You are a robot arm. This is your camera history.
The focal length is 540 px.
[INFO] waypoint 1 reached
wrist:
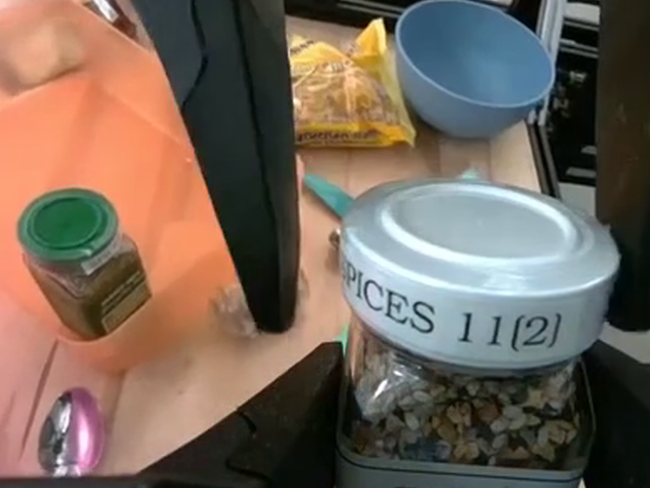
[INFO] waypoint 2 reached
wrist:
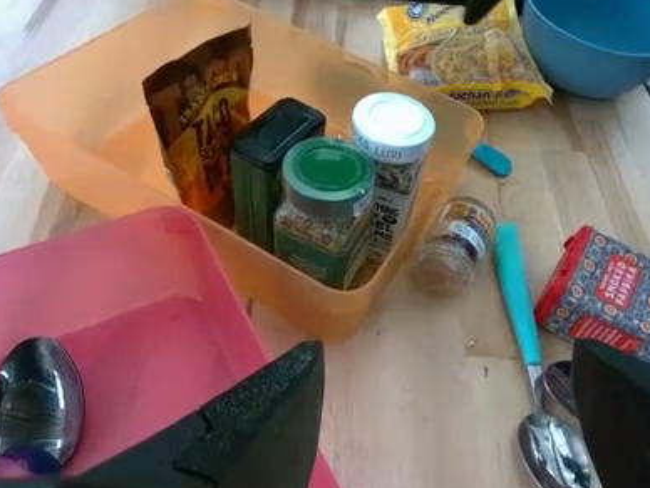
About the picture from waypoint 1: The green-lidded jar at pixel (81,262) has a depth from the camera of 28 cm.
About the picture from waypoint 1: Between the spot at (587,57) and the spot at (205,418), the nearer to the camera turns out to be the spot at (205,418).
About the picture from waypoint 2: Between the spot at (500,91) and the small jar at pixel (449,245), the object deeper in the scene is the spot at (500,91).
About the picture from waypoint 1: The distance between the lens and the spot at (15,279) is 38 cm.
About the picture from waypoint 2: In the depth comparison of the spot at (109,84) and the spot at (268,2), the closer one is the spot at (109,84).
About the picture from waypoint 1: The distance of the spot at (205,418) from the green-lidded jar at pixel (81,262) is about 13 cm.
